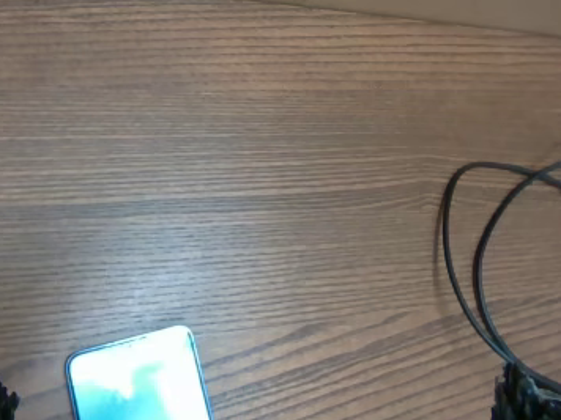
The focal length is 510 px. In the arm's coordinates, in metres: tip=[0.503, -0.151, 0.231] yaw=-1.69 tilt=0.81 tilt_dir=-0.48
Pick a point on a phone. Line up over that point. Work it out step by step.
Phone: pixel (137, 389)
Where the gripper would land: (119, 374)
Gap right in the picture ≈ 0.011 m
Gap up in the picture ≈ -0.008 m
Picture right, in the arm's axes = (cos(yaw), sin(yaw)) = (cos(-1.69), sin(-1.69)) = (-0.119, -0.993)
Picture up, in the arm's axes = (-sin(yaw), cos(yaw)) = (0.993, -0.119)
Move = gap right × picture right + gap up × picture up = 0.011 × (-0.119, -0.993) + (-0.008) × (0.993, -0.119) = (-0.009, -0.010) m
Goal = tip + move = (0.503, -0.151) + (-0.009, -0.010) = (0.494, -0.161) m
Length of the move = √((-0.009)² + (-0.010)²) = 0.013 m
Already lined up (within 0.02 m)? 0.013 < 0.02, so yes
